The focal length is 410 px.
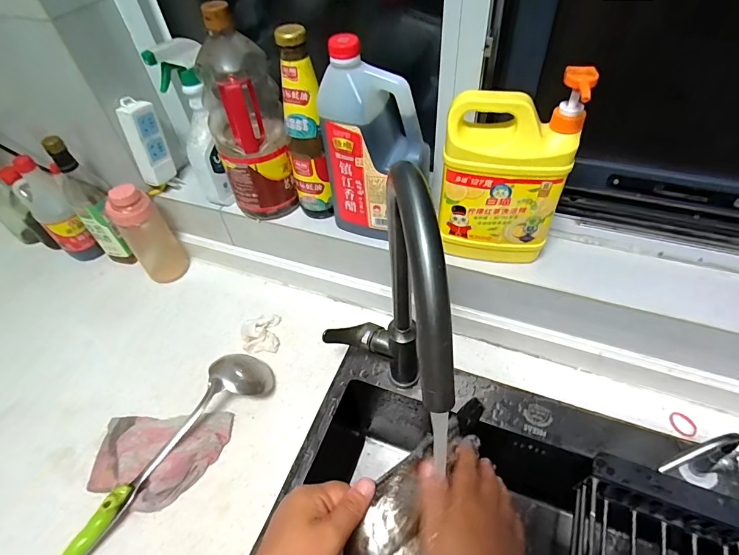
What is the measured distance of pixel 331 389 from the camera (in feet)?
2.007

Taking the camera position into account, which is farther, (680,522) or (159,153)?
(159,153)

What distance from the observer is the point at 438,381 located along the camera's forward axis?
0.274 m

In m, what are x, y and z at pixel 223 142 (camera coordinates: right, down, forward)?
(-0.206, -0.189, 0.574)

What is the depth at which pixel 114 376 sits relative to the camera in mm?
643

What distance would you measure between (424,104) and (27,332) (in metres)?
0.768

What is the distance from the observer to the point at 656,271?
0.558 meters

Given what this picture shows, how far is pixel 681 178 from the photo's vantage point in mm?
557

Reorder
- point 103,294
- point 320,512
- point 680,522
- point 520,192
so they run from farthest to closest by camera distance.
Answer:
point 103,294 > point 680,522 > point 520,192 > point 320,512

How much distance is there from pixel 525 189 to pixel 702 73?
0.268 metres

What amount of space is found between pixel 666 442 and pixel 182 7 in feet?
3.237

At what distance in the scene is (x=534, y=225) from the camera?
0.515m

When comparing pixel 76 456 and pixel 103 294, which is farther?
pixel 103 294

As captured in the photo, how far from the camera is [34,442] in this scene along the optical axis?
58.1 centimetres

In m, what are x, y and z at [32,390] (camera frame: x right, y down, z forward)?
(-0.526, 0.177, 0.637)

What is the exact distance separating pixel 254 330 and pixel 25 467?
35.4cm

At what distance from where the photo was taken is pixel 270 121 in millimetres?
583

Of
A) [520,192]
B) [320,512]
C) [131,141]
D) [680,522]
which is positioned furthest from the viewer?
[131,141]

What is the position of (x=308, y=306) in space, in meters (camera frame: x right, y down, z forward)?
(-0.108, 0.051, 0.722)

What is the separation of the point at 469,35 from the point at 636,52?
0.717 feet

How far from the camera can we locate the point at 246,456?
554mm

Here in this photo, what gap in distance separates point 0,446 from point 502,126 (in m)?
0.810

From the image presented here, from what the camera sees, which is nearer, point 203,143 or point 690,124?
point 690,124
